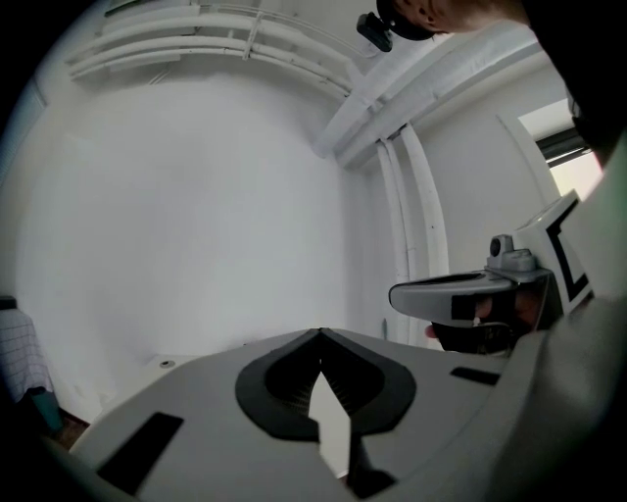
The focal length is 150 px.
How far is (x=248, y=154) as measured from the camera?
725 mm

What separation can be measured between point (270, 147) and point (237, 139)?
8.35 inches

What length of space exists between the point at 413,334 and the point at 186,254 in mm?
1105

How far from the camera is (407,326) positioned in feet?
2.00

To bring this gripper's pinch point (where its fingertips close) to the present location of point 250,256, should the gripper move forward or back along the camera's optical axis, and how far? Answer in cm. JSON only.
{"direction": "forward", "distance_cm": 55.3}

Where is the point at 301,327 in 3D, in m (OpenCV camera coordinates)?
(-0.068, 0.390, 0.712)

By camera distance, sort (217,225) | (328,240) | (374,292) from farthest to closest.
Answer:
(374,292) → (328,240) → (217,225)

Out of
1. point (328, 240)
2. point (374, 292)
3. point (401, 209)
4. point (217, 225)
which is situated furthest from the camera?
point (374, 292)

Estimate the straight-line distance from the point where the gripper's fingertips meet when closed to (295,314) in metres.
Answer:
0.66

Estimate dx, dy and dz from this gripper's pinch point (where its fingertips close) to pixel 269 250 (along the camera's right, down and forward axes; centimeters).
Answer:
(-22.8, -6.4, 60.0)

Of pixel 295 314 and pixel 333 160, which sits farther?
pixel 333 160

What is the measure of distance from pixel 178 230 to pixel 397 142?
4.217 feet

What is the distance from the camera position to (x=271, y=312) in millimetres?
663

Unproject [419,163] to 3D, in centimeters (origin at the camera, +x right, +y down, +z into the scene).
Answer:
(53.2, -45.2, 58.5)

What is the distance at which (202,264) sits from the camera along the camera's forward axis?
1.841 ft

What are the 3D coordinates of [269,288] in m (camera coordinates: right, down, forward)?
(-0.213, 0.173, 0.680)

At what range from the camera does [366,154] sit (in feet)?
3.10

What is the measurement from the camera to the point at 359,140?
0.82 meters

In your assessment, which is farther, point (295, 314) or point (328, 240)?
point (328, 240)

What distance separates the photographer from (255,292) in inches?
25.48

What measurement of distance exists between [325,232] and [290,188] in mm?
333

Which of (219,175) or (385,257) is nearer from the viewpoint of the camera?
(219,175)

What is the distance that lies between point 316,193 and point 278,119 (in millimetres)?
680

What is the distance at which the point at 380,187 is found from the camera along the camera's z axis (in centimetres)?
104.7

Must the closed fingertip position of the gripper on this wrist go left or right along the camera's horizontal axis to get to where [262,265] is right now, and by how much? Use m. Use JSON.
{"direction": "left", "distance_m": 0.258}

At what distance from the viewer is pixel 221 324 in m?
0.56

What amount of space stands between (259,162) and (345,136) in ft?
2.15
